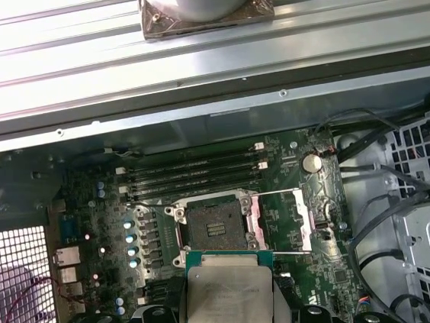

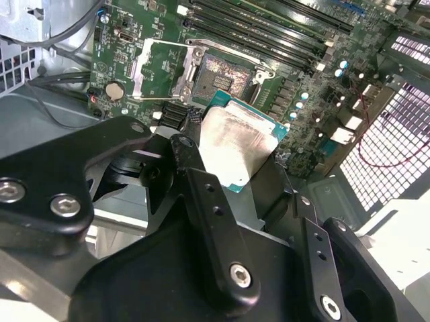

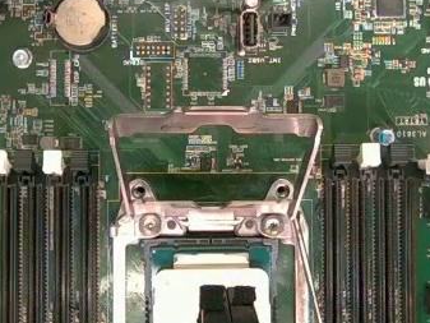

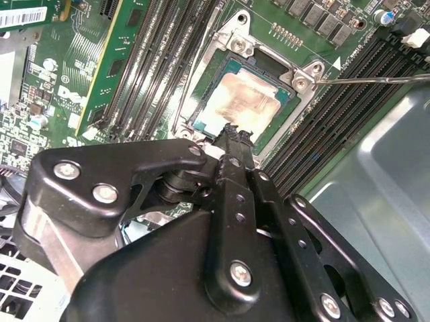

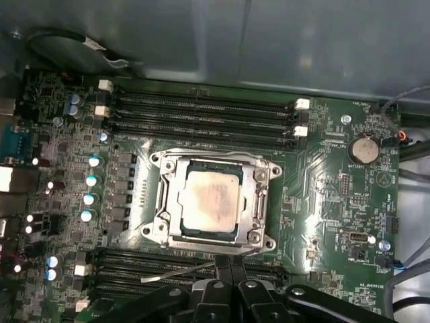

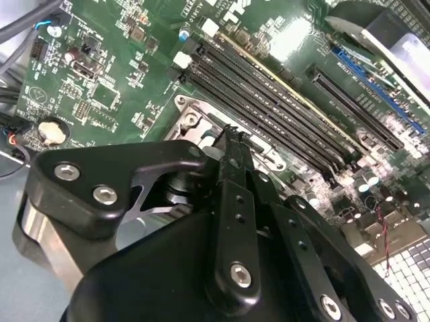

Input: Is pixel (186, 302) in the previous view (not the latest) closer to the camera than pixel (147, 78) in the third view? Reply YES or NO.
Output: YES
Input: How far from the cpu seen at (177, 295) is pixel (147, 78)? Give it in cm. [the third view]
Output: 8.3 cm
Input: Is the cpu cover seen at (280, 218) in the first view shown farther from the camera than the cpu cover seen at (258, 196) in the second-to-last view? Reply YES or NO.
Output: YES
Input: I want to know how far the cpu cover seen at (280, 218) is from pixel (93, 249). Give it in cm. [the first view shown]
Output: 20.4 cm
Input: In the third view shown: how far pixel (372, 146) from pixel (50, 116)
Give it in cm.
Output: 12.2 cm
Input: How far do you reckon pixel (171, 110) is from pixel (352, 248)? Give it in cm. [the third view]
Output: 8.8 cm
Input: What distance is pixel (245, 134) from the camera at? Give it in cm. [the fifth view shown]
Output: 20.7 cm
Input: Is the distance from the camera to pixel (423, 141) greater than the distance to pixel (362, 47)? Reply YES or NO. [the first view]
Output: NO
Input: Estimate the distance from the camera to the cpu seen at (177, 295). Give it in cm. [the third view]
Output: 19.2 cm
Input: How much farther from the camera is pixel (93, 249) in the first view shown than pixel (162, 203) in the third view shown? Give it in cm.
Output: 12.1 cm
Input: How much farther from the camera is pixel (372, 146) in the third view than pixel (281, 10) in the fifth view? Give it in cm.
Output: 6.1 cm
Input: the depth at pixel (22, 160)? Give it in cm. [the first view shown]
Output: 22.7 cm
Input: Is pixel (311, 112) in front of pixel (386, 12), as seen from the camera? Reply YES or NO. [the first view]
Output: YES
